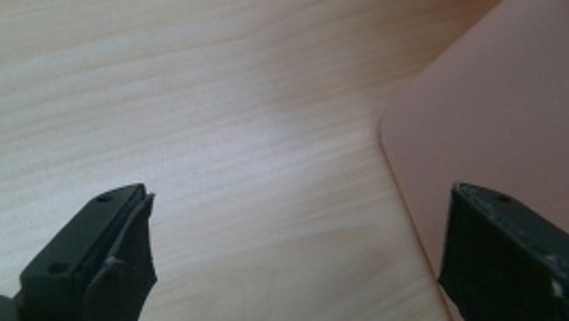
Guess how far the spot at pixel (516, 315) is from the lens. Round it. roughly 8 cm
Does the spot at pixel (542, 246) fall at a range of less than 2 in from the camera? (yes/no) no
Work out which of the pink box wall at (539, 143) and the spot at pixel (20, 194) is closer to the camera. the pink box wall at (539, 143)
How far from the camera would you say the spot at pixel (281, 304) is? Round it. roughly 20 cm
